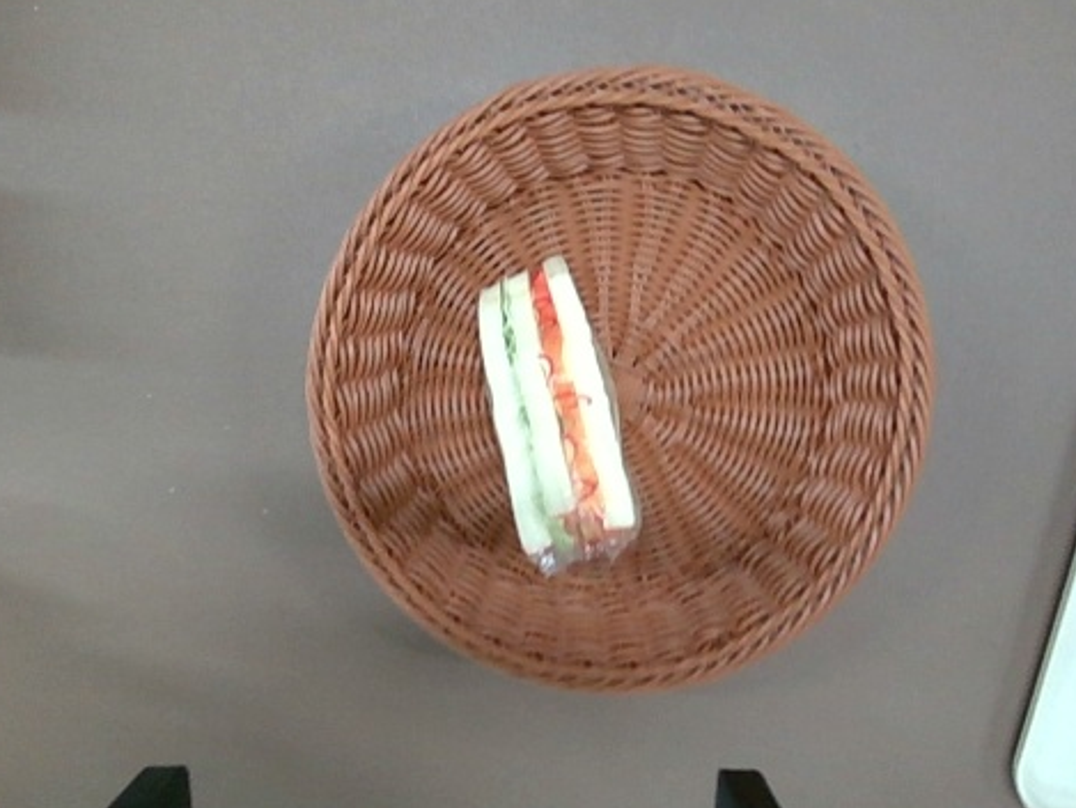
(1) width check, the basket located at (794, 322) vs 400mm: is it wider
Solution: No.
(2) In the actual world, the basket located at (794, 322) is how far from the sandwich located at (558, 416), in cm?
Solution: Straight line: 15.0cm.
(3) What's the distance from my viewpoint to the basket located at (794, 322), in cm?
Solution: That's 44.6cm.
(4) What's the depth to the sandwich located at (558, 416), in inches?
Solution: Depth: 14.8in.
